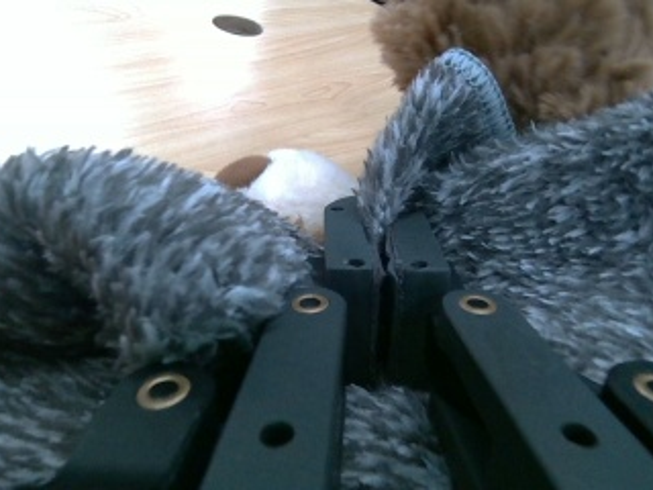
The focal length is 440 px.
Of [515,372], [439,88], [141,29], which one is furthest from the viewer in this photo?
[141,29]

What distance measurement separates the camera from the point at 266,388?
0.194 feet

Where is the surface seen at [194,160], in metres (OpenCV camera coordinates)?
(-0.081, -0.052, 0.276)

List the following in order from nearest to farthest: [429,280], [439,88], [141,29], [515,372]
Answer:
[515,372] < [429,280] < [439,88] < [141,29]

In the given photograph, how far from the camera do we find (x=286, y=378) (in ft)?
0.200

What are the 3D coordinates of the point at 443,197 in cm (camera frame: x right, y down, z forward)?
(3.5, -1.4, 13.1)

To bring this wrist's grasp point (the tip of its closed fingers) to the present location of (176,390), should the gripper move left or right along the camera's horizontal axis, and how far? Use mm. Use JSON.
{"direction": "left", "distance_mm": 30}

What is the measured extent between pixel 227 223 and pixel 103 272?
0.076 feet

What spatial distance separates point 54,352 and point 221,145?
0.217 meters

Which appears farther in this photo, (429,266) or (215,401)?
(429,266)

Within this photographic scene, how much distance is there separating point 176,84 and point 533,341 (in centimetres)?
33.3

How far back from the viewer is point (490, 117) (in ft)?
0.424

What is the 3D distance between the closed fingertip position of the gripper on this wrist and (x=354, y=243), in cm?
1.2

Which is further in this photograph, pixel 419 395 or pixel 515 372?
pixel 419 395

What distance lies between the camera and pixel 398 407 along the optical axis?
90 mm

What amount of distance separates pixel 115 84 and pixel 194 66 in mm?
69

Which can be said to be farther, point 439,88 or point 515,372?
point 439,88

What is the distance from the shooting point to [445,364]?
79mm

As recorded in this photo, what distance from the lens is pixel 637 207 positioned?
0.119 m

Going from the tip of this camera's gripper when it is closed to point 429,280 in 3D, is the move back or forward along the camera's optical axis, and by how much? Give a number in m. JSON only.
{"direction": "back", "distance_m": 0.022}

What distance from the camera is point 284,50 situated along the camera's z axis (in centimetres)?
42.4

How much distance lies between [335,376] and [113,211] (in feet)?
0.168

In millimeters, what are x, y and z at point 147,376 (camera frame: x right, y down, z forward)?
(-26, 19, 65)

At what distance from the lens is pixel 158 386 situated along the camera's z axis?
2.51 inches

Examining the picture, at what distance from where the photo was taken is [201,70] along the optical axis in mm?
360

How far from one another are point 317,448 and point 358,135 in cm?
31.1

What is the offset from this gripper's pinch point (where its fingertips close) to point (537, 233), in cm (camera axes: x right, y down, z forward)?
(5.4, 0.1, 2.0)
